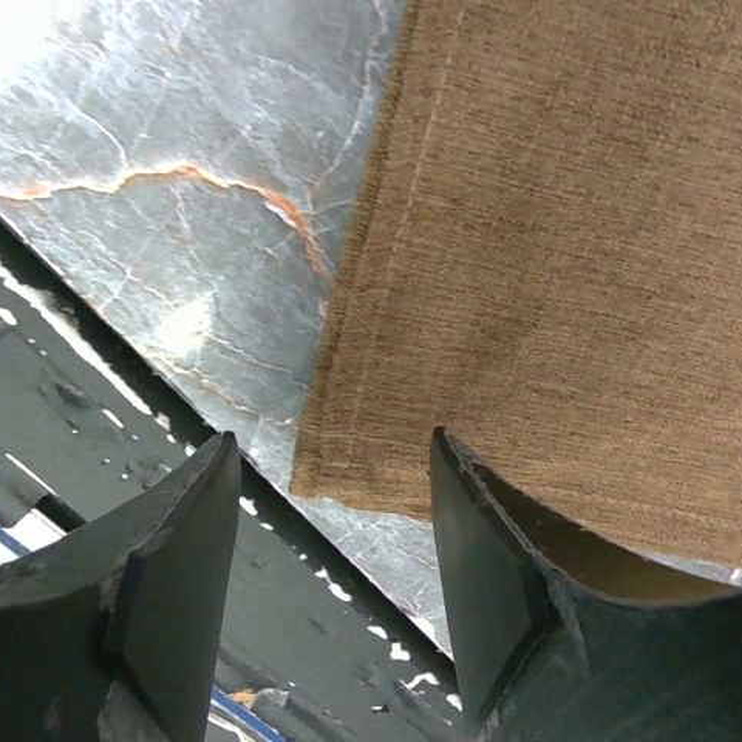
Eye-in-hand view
| the cloth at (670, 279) depth estimate (m) | 0.144 |
| lateral gap from the fingertips to the cloth (m; positive means right) | +0.073 |
